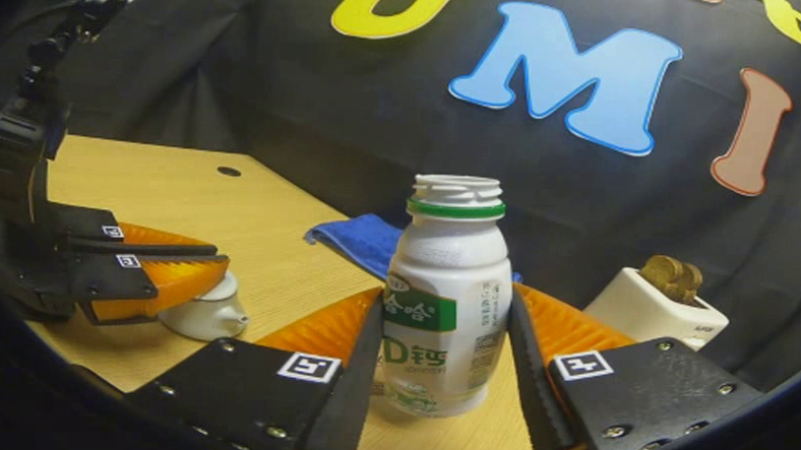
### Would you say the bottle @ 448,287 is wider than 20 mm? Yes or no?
yes

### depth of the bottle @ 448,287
In this image, the depth of the bottle @ 448,287 is roughly 117 mm.

